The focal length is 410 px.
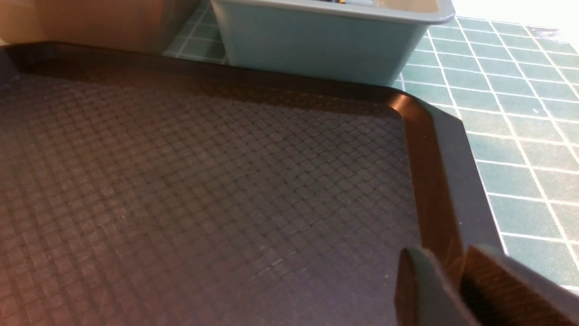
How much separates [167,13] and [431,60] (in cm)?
30.1

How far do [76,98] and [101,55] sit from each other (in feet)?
0.213

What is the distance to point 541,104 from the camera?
439 millimetres

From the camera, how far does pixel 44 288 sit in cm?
23.4

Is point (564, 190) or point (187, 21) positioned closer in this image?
point (564, 190)

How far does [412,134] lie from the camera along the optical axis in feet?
1.191

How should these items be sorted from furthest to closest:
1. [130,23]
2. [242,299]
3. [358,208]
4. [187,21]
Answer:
[187,21] → [130,23] → [358,208] → [242,299]

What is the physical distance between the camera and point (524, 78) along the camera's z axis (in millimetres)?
477

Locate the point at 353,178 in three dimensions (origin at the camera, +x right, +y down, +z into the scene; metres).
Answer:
(0.044, 0.006, 0.323)

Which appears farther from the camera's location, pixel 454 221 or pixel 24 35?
pixel 24 35

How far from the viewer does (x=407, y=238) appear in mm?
284

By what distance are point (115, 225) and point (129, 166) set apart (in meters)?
0.056

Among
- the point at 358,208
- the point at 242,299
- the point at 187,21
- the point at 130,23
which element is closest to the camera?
the point at 242,299

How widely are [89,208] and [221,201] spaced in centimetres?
8.8

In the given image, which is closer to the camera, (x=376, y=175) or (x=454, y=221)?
(x=454, y=221)

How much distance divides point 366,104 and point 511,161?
139 mm

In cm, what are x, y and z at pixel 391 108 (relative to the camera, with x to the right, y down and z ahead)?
(9.1, -6.0, 40.0)

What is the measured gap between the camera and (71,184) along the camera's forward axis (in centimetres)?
29.3

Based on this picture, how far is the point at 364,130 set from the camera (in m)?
0.370

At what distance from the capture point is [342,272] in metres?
0.259

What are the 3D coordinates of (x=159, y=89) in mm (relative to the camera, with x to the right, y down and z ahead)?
(-130, -76, 388)

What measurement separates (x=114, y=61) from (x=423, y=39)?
1.208ft

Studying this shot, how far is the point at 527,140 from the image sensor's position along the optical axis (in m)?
0.390
